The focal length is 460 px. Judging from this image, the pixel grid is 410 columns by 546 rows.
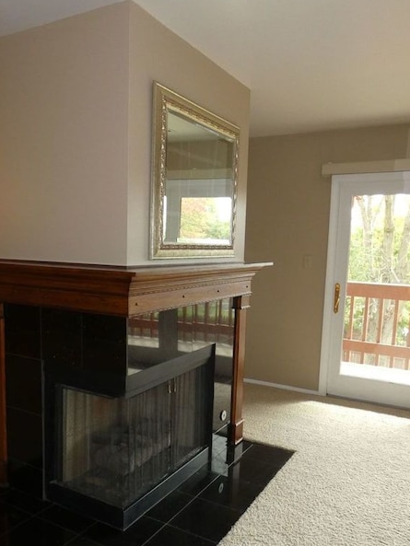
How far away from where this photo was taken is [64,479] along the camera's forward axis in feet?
7.33

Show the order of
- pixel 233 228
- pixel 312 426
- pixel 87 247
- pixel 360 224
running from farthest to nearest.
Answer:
pixel 360 224 > pixel 312 426 > pixel 233 228 > pixel 87 247

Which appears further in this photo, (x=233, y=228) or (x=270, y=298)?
(x=270, y=298)

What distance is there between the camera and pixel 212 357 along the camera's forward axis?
277 centimetres

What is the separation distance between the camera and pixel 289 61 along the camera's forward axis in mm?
2625

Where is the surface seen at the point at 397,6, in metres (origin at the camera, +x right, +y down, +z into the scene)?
(0.81, -1.12, 2.07)

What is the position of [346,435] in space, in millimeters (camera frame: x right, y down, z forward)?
(1019, 1169, 3249)

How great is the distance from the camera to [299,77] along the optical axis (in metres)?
2.86

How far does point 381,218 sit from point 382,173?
0.37m

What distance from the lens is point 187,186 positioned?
7.78 feet

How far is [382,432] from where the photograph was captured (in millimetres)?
3322

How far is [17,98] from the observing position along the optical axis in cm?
228

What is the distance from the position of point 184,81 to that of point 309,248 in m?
2.26

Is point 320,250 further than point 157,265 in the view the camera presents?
Yes

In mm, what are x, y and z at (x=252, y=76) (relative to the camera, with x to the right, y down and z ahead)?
(282, -1159, 2839)

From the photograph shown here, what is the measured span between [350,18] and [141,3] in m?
0.92

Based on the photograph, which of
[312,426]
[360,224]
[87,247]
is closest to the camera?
[87,247]

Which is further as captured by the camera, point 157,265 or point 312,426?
point 312,426

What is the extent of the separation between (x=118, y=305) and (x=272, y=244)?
272 centimetres

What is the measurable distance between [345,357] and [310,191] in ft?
5.00

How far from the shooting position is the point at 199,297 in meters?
2.42

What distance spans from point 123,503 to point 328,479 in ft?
4.04

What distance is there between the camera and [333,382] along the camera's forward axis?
414cm
